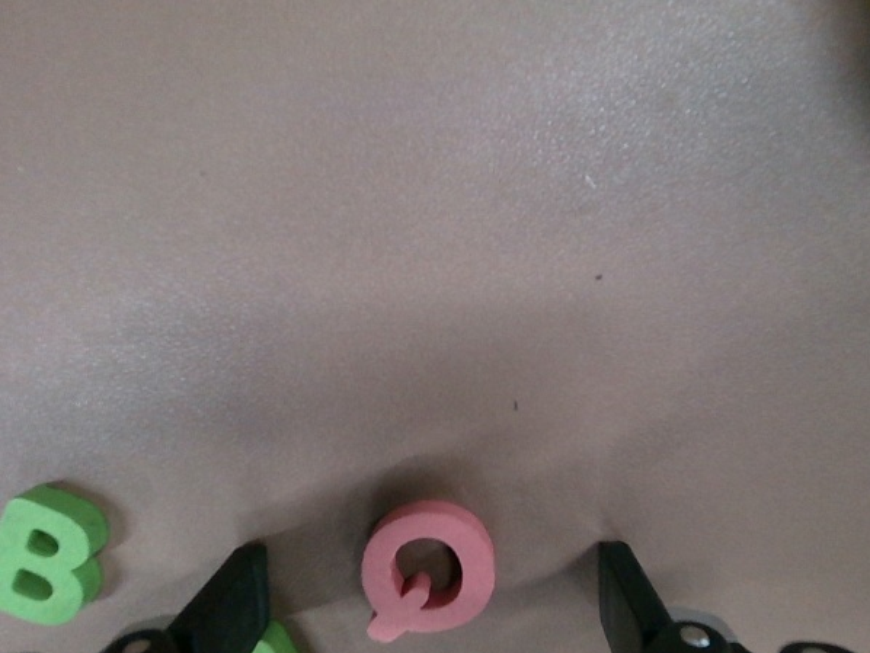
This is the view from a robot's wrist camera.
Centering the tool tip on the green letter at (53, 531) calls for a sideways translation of 3.5 in to the left.
